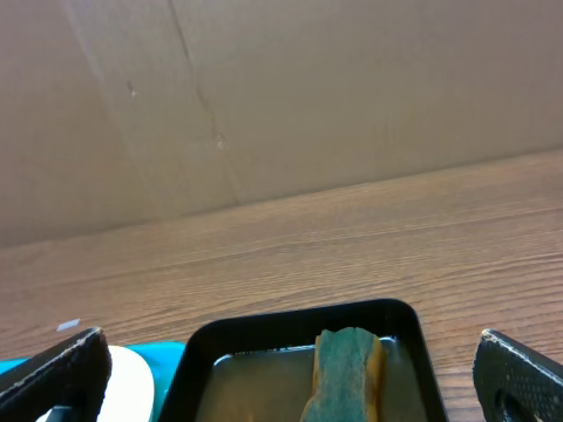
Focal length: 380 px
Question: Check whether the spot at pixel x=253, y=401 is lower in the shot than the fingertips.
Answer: yes

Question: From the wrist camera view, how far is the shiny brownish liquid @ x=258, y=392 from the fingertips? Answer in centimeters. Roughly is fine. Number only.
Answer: 24

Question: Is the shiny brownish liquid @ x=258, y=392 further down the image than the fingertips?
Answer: yes

